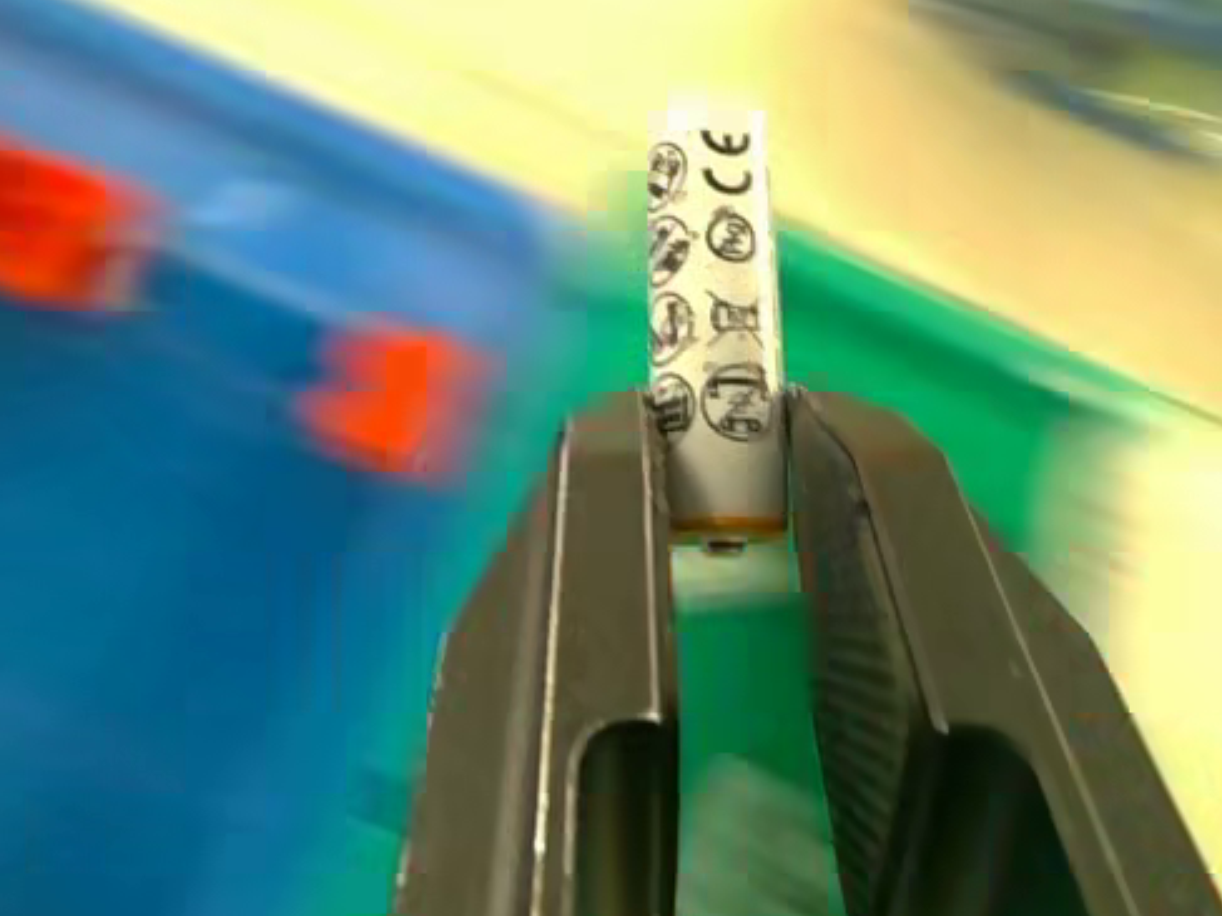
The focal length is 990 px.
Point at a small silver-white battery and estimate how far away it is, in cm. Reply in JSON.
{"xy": [711, 314], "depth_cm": 10.0}
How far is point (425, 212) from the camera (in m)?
0.229
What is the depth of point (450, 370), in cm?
21.4
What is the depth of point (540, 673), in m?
0.060
